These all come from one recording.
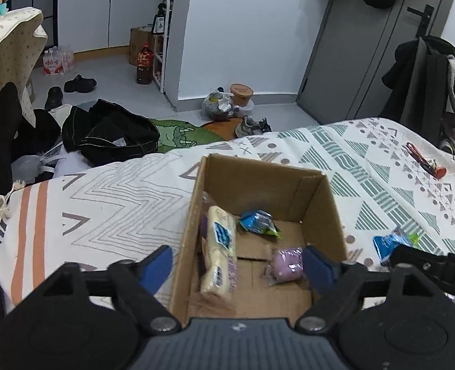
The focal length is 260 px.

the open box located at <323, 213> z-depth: 28.9 cm.
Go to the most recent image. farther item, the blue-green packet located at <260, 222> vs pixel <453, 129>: Pixel <453, 129>.
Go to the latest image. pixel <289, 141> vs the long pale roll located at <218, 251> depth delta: 25.8 cm.
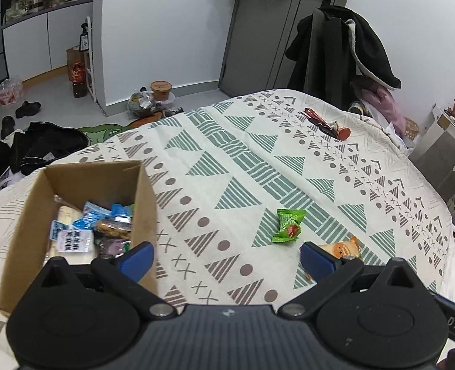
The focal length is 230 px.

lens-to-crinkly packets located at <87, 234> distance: 22.2 cm.
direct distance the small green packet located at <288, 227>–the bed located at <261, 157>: 18.3 cm.
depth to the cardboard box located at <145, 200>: 24.9 cm.
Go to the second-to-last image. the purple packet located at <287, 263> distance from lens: 28.2 cm.
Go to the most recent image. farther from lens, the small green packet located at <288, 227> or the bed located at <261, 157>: The bed.
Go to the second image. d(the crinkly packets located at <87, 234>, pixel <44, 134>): 86.8 cm.
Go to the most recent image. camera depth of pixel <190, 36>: 124.8 cm.
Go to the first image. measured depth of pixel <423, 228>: 38.9 cm.
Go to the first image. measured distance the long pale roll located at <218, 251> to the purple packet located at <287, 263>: 8.6 cm.
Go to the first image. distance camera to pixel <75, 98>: 137.7 cm.
